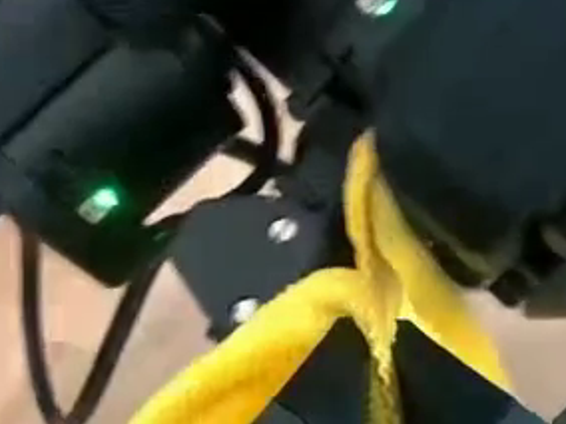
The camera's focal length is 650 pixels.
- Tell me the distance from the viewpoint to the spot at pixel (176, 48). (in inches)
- 5.9 in, roughly.
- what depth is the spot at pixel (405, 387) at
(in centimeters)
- The depth is 8.0 cm.
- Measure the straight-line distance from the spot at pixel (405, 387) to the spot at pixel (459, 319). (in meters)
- Straight line: 0.032 m.
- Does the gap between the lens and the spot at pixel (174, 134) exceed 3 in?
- yes
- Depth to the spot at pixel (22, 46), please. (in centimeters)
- 15.2 cm from the camera.
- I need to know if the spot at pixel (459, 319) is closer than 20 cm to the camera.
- yes
